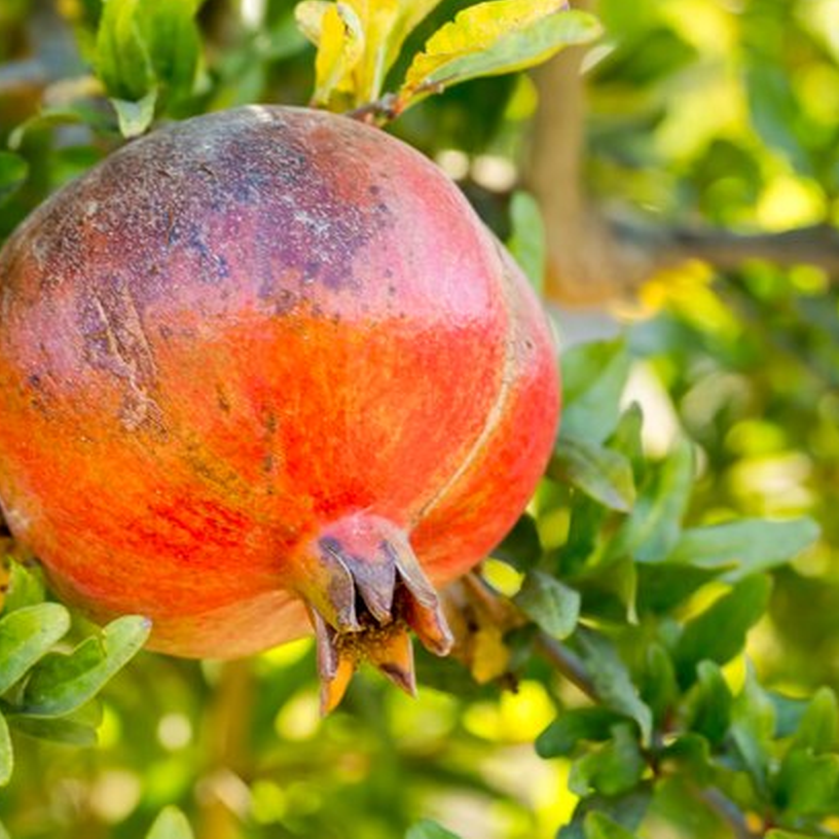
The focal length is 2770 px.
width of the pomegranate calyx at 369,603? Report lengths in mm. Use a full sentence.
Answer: A grasp on the pomegranate calyx at 369,603 requires a jaw opening of about 25 millimeters.
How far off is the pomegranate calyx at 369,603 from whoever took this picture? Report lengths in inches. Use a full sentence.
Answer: The pomegranate calyx at 369,603 is at a depth of 15.9 inches.
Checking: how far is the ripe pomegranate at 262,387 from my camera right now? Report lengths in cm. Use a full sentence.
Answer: The ripe pomegranate at 262,387 lies at roughly 40.6 centimeters from the camera.
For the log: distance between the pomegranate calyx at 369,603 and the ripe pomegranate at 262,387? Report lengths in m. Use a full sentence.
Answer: A string stretched from the pomegranate calyx at 369,603 to the ripe pomegranate at 262,387 would measure 0.035 meters.
